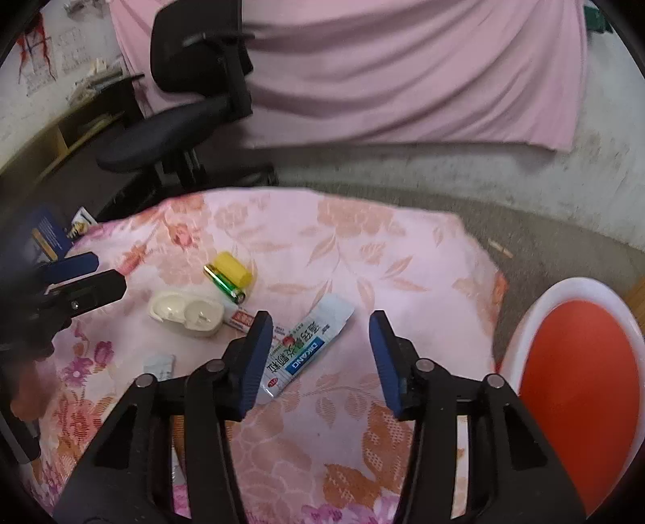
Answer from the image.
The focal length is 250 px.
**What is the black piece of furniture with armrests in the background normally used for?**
It is an office chair, used for sitting on.

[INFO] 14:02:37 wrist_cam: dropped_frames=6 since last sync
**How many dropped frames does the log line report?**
6 frames

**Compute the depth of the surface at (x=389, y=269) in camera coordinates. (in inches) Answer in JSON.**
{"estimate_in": 6.6}

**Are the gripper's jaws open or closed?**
The gripper's jaws are open, with a wide gap between them.

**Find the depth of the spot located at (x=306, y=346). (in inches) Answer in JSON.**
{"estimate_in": 5.3}

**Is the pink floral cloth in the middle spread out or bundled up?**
The floral cloth is spread out over the surface.

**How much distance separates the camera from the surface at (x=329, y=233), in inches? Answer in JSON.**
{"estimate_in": 7.6}

